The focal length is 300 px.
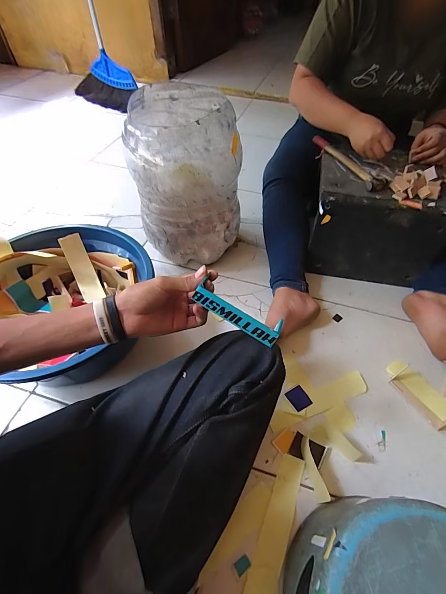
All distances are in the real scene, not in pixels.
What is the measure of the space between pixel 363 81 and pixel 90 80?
4.361ft

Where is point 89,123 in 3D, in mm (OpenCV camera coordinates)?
(-569, -741, 1378)

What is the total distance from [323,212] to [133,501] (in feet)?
1.953

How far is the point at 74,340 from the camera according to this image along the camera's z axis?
371mm

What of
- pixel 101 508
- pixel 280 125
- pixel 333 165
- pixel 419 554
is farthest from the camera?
pixel 280 125

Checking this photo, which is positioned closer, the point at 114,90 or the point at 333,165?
the point at 333,165

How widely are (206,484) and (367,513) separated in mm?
197

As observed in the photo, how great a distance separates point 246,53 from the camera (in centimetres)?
170.9

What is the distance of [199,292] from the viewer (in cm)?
36.1

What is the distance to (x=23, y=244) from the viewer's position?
2.107 feet

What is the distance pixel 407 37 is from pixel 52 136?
1.312 m

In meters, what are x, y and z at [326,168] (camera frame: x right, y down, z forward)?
(0.242, -0.293, 0.700)

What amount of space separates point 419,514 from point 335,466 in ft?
0.590

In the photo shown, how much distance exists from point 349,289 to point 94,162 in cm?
100.4

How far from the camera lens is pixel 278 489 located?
460 mm

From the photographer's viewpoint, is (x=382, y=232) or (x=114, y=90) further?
(x=114, y=90)

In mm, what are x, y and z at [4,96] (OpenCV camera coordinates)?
(-1015, -934, 1526)

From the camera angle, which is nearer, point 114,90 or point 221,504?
point 221,504

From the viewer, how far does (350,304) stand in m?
0.703

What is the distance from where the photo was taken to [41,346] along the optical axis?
364 millimetres

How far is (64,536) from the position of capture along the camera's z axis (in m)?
0.330

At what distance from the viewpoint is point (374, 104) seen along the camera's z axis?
79.8 cm

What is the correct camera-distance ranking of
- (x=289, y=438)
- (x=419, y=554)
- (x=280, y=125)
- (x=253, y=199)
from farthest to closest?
(x=280, y=125)
(x=253, y=199)
(x=289, y=438)
(x=419, y=554)
